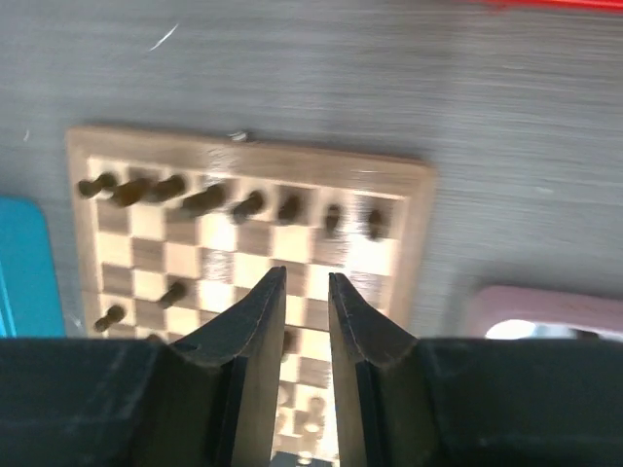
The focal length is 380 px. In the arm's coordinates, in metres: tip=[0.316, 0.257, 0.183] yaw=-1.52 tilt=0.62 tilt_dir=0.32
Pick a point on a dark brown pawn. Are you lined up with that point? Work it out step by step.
Dark brown pawn: at (104, 182)
Spot straight below the gripper: (344, 207)
Gap right in the image ≈ -0.185 m
Gap up in the image ≈ 0.014 m
Image right, in the arm's axes = (cos(yaw), sin(yaw)) = (cos(-1.52), sin(-1.52)) = (0.051, -0.999)
Image up, in the arm's axes = (-sin(yaw), cos(yaw)) = (0.999, 0.051)
Move = gap right × image right + gap up × image up = -0.185 × (0.051, -0.999) + 0.014 × (0.999, 0.051) = (0.005, 0.186) m
Target = tip + move = (0.316, 0.257) + (0.005, 0.186) = (0.321, 0.443) m
Length of the move = √(0.005² + 0.186²) = 0.186 m
Lined up (within 0.02 m)? 0.186 ≥ 0.02, so no
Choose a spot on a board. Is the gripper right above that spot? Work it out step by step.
Board: at (137, 248)
Spot straight below the gripper: (344, 207)
Gap right in the image ≈ -0.172 m
Gap up in the image ≈ -0.042 m
Image right, in the arm's axes = (cos(yaw), sin(yaw)) = (cos(-1.52), sin(-1.52)) = (0.051, -0.999)
Image up, in the arm's axes = (-sin(yaw), cos(yaw)) = (0.999, 0.051)
Move = gap right × image right + gap up × image up = -0.172 × (0.051, -0.999) + (-0.042) × (0.999, 0.051) = (-0.051, 0.170) m
Target = tip + move = (0.316, 0.257) + (-0.051, 0.170) = (0.265, 0.427) m
Length of the move = √((-0.051)² + 0.170²) = 0.177 m
Lined up (within 0.02 m)? 0.177 ≥ 0.02, so no
